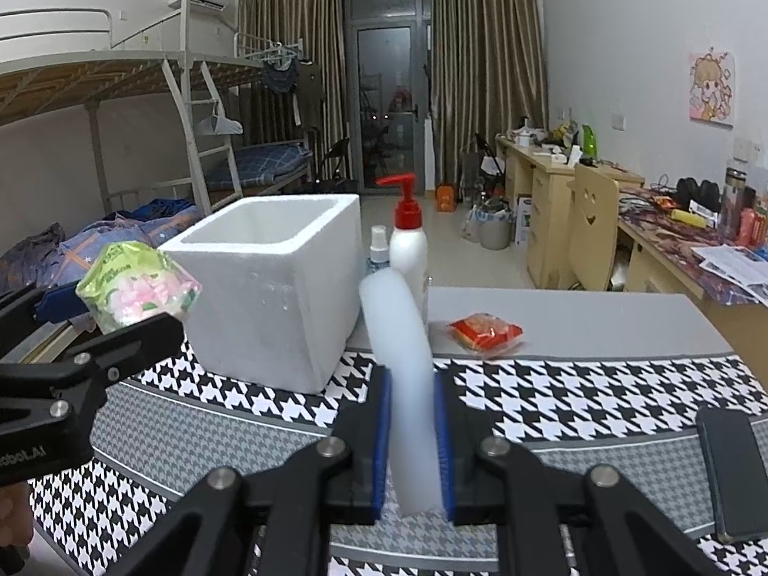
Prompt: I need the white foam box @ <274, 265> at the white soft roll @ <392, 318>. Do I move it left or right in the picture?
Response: Right

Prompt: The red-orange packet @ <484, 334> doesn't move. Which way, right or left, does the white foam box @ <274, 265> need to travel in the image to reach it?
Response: Right

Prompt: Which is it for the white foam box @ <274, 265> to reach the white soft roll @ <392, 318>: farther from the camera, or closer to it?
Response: Closer

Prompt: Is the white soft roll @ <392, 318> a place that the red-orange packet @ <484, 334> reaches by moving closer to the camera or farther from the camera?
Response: Closer

